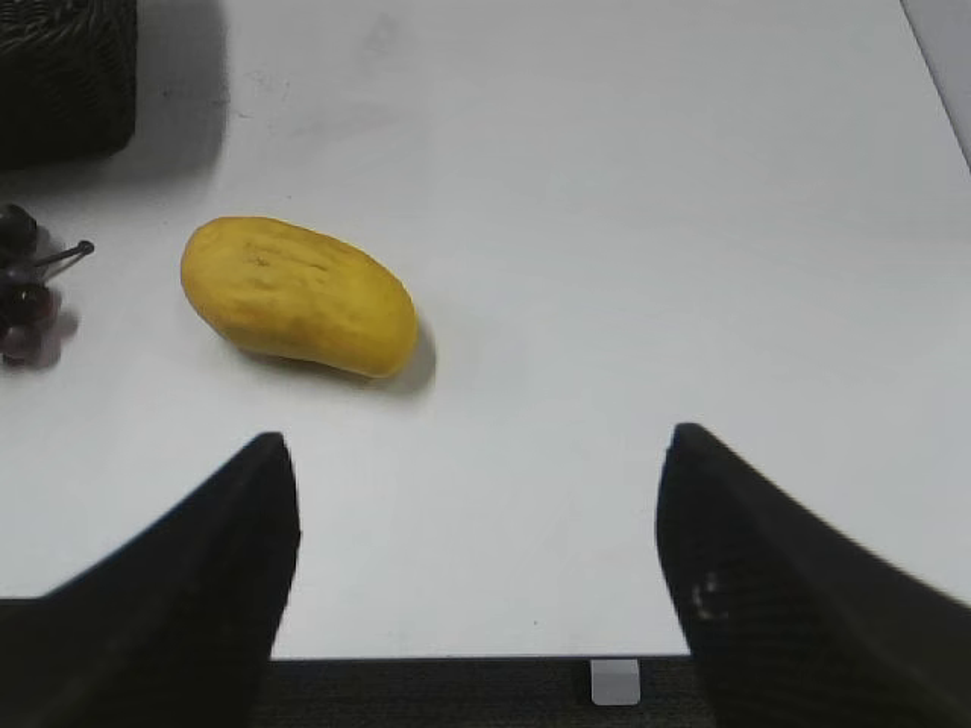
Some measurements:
In this image, is the mango narrower than 2 cm?
Options: No | Yes
Answer: No
Give an estimate of the overall length of the mango.
Options: 10 cm | 5 cm | 22 cm
Answer: 10 cm
For this image, determine the depth of the mango.
Options: 31 cm | 243 cm | 123 cm | 62 cm
Answer: 31 cm
